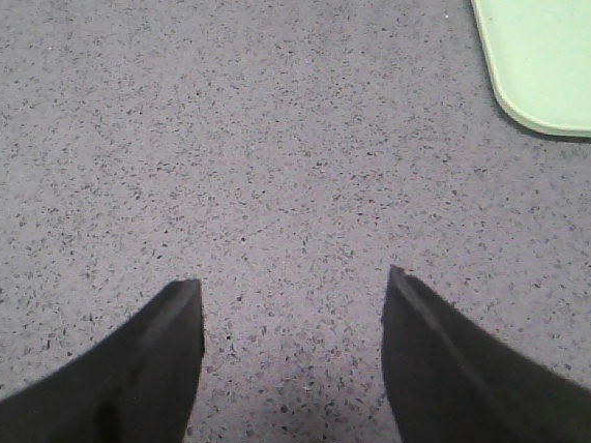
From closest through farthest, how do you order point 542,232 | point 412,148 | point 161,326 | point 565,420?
point 565,420 < point 161,326 < point 542,232 < point 412,148

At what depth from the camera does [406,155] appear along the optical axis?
0.300m

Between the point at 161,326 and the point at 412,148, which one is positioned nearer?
the point at 161,326

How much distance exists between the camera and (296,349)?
238 millimetres

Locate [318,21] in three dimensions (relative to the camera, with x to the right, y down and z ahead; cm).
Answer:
(1.7, -14.6, 36.3)

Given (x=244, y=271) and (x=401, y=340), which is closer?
(x=401, y=340)

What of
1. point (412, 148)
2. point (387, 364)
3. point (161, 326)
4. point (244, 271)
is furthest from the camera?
point (412, 148)

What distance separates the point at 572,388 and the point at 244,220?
0.692 ft

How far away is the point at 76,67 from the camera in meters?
0.329

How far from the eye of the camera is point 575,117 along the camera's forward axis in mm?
321

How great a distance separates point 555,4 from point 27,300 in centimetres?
40.6

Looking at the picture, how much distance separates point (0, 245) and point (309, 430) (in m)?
0.178

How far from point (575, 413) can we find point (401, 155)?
9.58 inches

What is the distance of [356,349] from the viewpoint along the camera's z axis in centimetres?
23.9

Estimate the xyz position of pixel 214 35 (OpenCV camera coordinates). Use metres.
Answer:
(-0.057, -0.130, 0.350)

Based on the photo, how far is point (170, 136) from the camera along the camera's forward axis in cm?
30.1

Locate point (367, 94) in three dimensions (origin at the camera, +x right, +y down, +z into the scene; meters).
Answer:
(0.047, -0.082, 0.326)

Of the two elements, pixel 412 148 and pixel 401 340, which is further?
pixel 412 148

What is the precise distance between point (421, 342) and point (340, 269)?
0.163 meters

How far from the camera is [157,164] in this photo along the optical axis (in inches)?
11.40

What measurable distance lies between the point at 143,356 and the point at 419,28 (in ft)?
1.124

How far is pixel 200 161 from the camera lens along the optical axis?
0.955 ft

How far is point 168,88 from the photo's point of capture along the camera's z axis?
0.322 m
